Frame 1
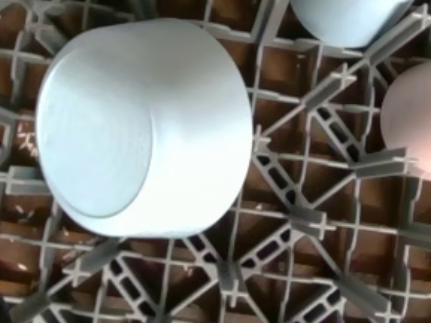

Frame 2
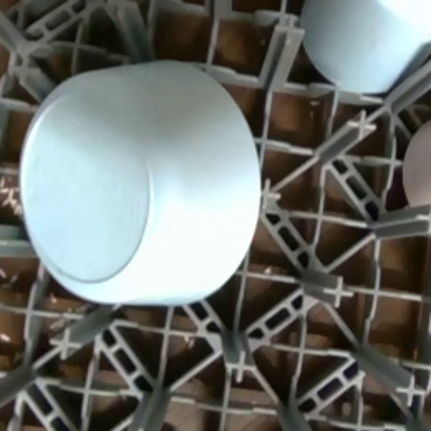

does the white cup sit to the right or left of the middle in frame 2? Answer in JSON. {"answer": "left"}
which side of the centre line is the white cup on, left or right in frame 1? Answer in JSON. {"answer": "left"}
